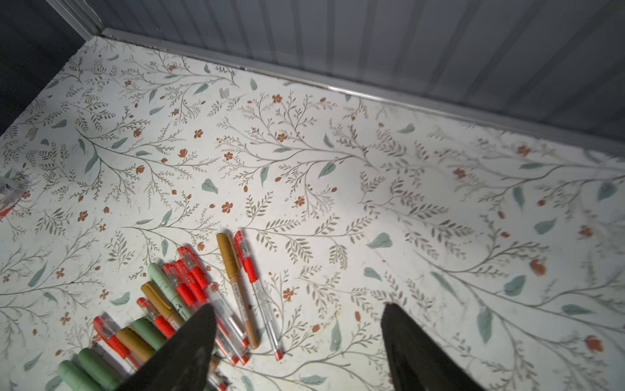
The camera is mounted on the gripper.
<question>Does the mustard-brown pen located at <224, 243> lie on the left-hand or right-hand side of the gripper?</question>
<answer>left</answer>
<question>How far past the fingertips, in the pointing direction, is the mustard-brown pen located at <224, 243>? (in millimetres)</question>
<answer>169</answer>
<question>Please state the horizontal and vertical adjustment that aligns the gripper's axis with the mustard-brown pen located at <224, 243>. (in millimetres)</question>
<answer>105 left, 99 down</answer>
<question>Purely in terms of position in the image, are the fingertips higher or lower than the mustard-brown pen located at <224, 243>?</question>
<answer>lower</answer>
